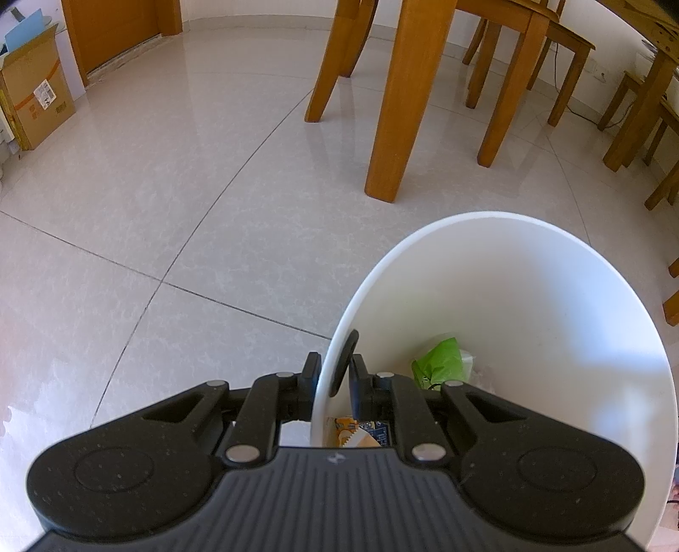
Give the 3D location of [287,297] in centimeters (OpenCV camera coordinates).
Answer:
(-6.3, 1.1, 42.1)

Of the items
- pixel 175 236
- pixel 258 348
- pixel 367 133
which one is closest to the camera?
pixel 258 348

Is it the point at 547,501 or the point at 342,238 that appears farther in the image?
the point at 342,238

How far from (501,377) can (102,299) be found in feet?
1.75

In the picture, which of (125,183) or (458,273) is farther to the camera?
(125,183)

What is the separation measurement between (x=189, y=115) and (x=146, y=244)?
0.43 metres

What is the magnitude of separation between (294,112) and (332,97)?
135 millimetres

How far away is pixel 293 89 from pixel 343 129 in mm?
256

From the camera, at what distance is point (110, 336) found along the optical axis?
36.3cm

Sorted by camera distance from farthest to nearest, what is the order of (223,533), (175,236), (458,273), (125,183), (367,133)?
1. (367,133)
2. (125,183)
3. (175,236)
4. (458,273)
5. (223,533)

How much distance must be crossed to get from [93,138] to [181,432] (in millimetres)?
962

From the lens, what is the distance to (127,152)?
1.884 feet

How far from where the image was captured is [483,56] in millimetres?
648

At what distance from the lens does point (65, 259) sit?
418mm

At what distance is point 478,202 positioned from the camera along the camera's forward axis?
56.1cm

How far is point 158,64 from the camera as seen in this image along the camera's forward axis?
0.90m

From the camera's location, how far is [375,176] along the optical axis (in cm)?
50.2

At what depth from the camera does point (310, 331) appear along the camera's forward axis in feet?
1.31

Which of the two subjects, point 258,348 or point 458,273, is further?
point 258,348

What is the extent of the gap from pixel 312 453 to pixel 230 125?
744 millimetres

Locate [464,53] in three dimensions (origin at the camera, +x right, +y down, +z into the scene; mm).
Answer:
(634, -1156, 1133)

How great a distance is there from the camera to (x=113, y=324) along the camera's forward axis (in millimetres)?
374

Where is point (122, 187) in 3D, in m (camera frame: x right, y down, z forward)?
(-0.434, -0.208, 0.514)
